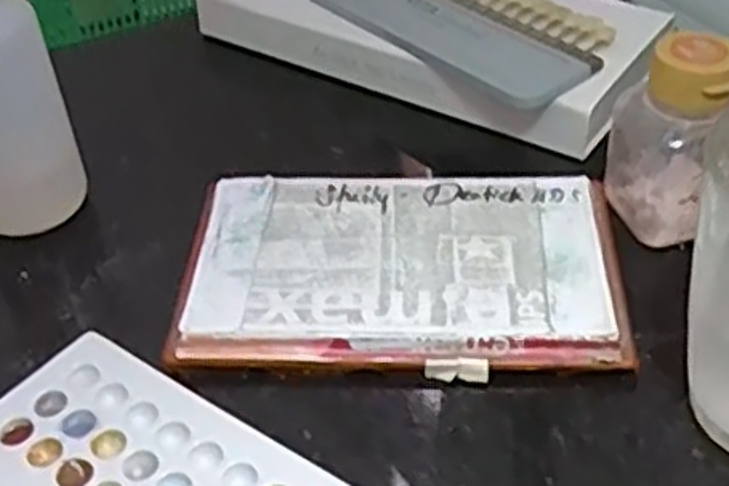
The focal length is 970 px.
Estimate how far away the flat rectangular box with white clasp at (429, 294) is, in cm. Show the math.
Edges: (180, 282), (623, 282)
Real size: about 15.7 cm
Size in pixels = 623 - 180 = 443 px
Depth = focal length * real size / size in pixels = 970 * 15.7 / 443 = 34.4 cm
